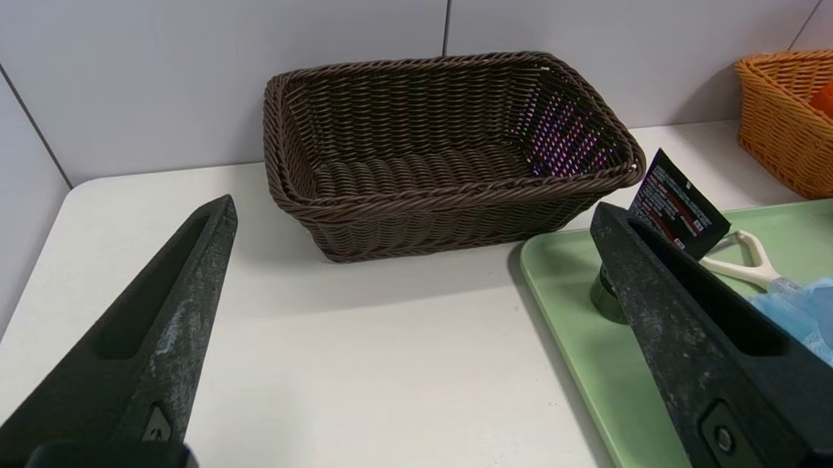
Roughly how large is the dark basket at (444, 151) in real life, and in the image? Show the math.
Real size: about 29.6 cm
Edges: (266, 171), (630, 133)
Apparent size = sqrt((630 - 266)^2 + (171 - 133)^2) = 366 px
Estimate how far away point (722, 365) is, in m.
0.075
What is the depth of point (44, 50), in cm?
41.5
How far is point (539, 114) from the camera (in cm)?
49.7
